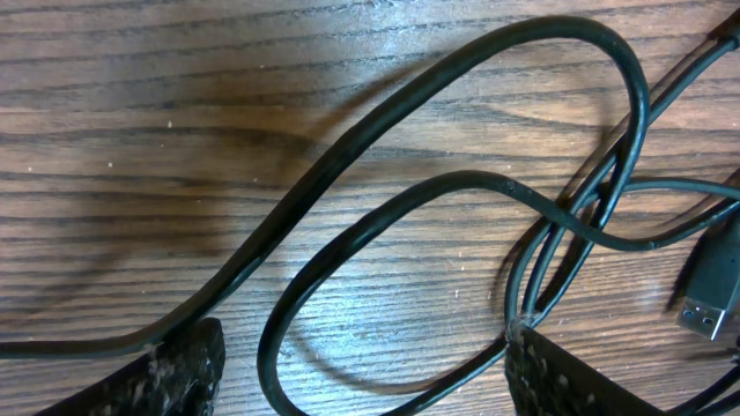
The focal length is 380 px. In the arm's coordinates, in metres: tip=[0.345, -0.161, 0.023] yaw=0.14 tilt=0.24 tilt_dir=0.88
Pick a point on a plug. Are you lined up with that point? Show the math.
Plug: at (712, 284)
Where the gripper would land: (351, 283)
Gap right in the picture ≈ 0.137 m
Gap up in the picture ≈ -0.007 m
Picture right, in the arm's axes = (cos(yaw), sin(yaw)) = (cos(0.14), sin(0.14)) = (0.990, 0.140)
Picture up, in the arm's axes = (-sin(yaw), cos(yaw)) = (-0.140, 0.990)
Move = gap right * picture right + gap up * picture up = 0.137 * (0.990, 0.140) + (-0.007) * (-0.140, 0.990) = (0.137, 0.012) m
Goal = tip + move = (0.345, -0.161) + (0.137, 0.012) = (0.482, -0.149) m
Length of the move = sqrt(0.137^2 + 0.012^2) = 0.138 m
Lined up (within 0.02 m)? 0.138 >= 0.02, so no
